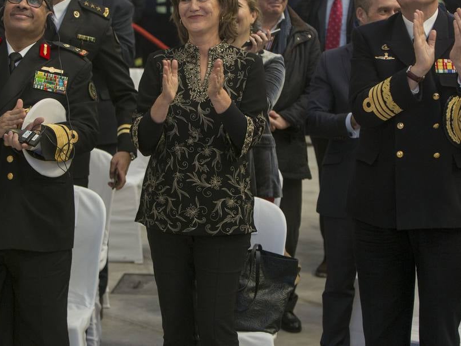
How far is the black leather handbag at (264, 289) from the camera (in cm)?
758.7
